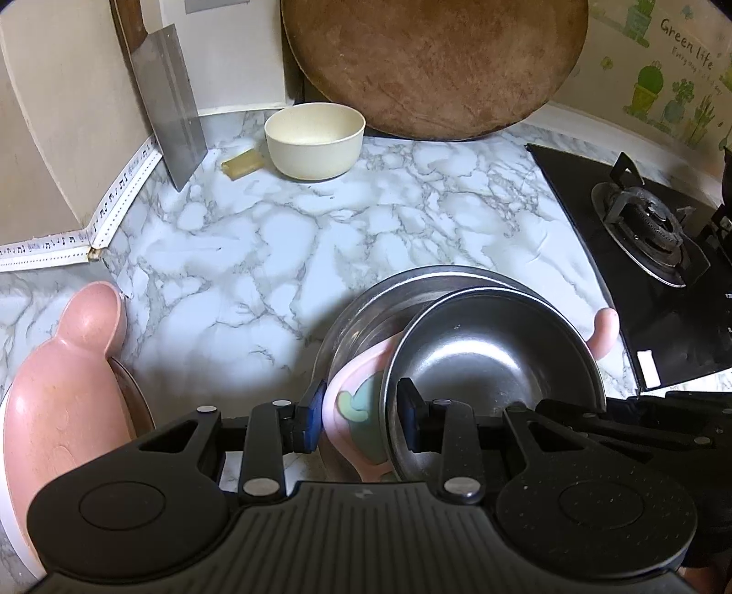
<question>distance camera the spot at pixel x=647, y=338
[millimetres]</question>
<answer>274</answer>
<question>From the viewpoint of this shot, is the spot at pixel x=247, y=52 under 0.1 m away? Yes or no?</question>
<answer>No.</answer>
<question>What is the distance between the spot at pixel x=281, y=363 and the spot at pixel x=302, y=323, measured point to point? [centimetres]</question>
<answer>3.9</answer>
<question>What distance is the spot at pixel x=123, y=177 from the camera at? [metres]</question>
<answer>0.273</answer>
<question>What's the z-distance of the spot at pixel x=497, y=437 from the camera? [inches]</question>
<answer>3.5</answer>
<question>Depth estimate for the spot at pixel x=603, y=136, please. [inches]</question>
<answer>20.4</answer>
